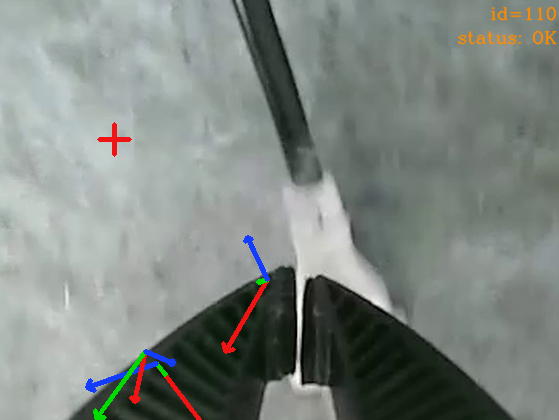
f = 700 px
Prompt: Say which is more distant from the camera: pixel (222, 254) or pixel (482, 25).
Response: Pixel (222, 254)

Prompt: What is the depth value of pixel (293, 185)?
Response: 12.9 centimetres

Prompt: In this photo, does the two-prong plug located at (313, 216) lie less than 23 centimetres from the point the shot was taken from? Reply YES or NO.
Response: YES

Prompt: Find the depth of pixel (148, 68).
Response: 12.4 centimetres

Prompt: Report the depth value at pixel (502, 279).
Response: 13.5 centimetres

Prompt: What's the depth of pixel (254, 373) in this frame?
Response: 10.9 centimetres

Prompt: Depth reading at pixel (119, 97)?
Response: 12.7 centimetres

